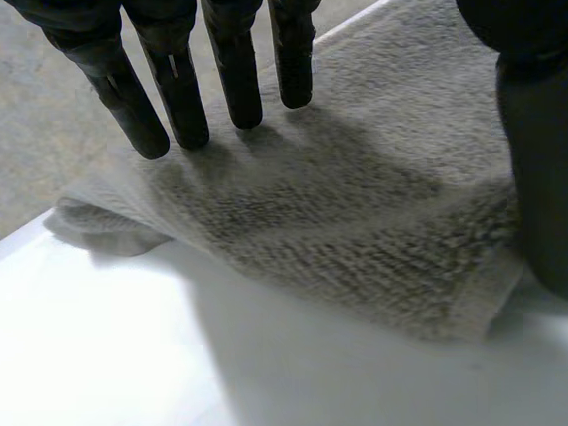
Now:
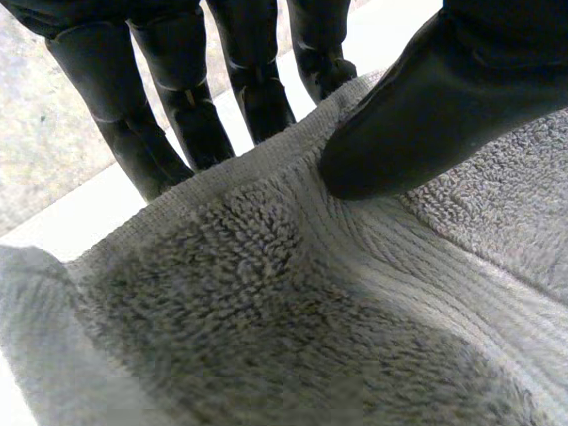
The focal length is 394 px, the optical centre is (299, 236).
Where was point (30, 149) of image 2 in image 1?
[84, 118]
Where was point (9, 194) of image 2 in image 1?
[64, 162]
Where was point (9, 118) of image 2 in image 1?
[64, 88]
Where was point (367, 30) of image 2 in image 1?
out of view
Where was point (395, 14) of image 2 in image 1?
out of view
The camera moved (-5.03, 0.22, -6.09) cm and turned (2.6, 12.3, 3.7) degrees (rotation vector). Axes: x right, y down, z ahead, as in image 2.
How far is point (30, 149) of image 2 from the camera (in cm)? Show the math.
Same point in image 1: (84, 118)
Lens distortion: small
With the camera's turn undone = (84, 118) rotated by (-2.6, -12.3, -3.7) degrees = (-47, 139)
Shift in x = -47 - 30 = -77 px
Pixels from centre = -47 - 299 = -346 px
Depth = (focal length · move right - pixels from centre · move ahead) / shift = (394 · (-5.03) - (-346) · (-6.09)) / (-77) = (-1981.82 - 2107.14) / (-77) = -4088.96 / (-77) = 53.1 cm
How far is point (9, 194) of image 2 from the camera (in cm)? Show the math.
Same point in image 1: (64, 162)
Lens distortion: small
With the camera's turn undone = (64, 162) rotated by (-2.6, -12.3, -3.7) degrees = (-72, 190)
Shift in x = -72 - 9 = -81 px
Pixels from centre = -72 - 299 = -371 px
Depth = (focal length · move right - pixels from centre · move ahead) / shift = (394 · (-5.03) - (-371) · (-6.09)) / (-81) = (-1981.82 - 2259.39) / (-81) = -4241.21 / (-81) = 52.4 cm
